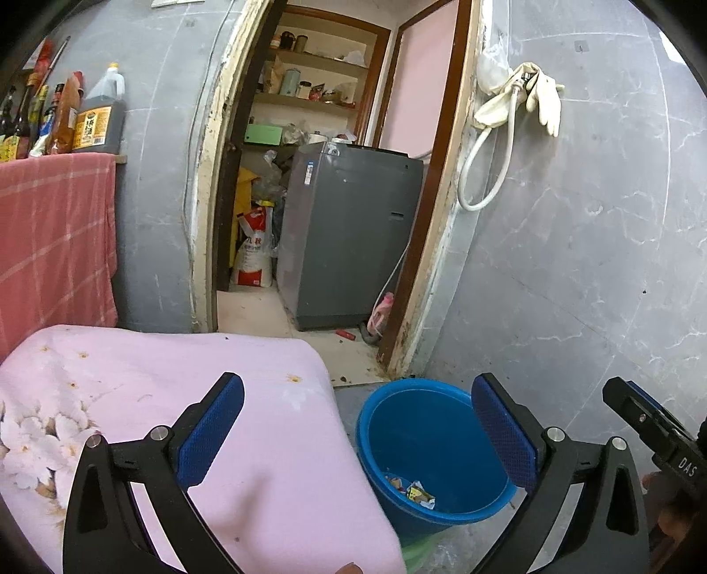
What's the range from the camera to pixel (x=392, y=458)?
Answer: approx. 500 millimetres
What's the range from the camera to pixel (x=406, y=307)?
Answer: approx. 970 millimetres
What's the range from the camera to pixel (x=204, y=379)?
Answer: approx. 234 millimetres
